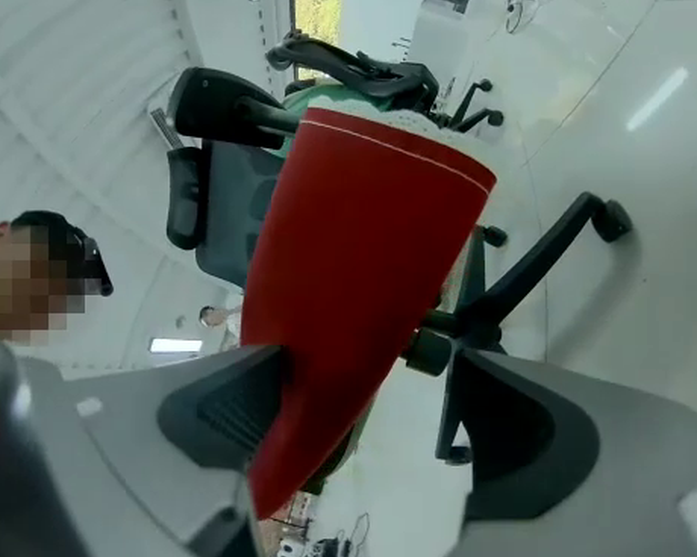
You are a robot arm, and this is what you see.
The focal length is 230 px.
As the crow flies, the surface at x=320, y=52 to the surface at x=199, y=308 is 404.8 centimeters.
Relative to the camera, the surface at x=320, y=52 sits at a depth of 69.3 centimeters.
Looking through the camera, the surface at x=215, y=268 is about 72.0 centimeters away.
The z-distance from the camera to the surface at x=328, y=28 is 219.5 centimeters.
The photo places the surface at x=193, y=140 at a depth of 195.7 centimeters.
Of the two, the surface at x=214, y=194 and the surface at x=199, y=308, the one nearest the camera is the surface at x=214, y=194.
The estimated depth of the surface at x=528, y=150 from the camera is 46.0 centimeters.
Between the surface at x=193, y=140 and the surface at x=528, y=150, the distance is 288.4 centimeters.
